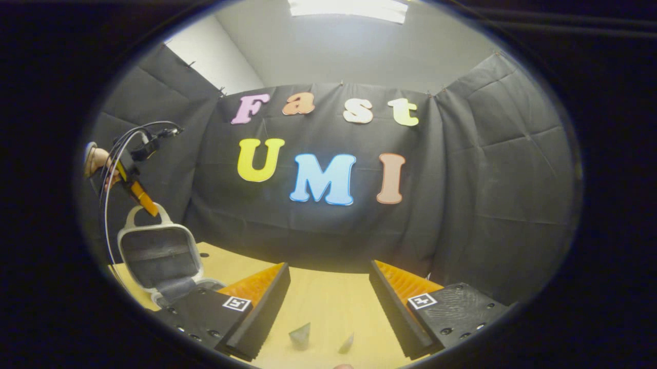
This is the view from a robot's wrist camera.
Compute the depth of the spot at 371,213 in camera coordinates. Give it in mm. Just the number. 775
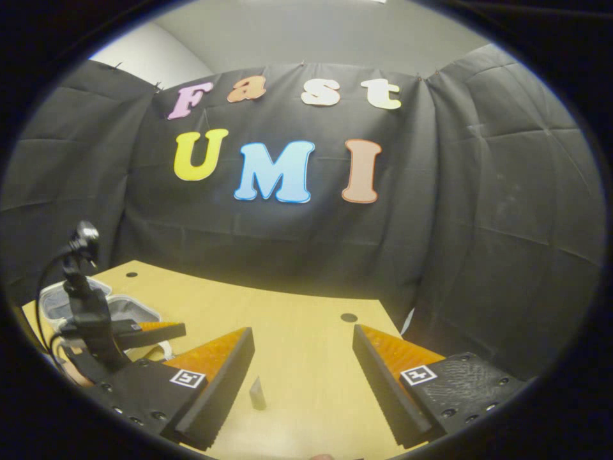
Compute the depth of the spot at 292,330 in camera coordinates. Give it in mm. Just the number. 473
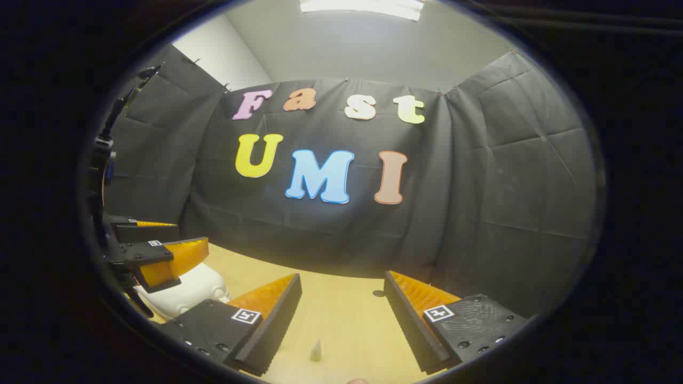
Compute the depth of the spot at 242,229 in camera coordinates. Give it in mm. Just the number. 809
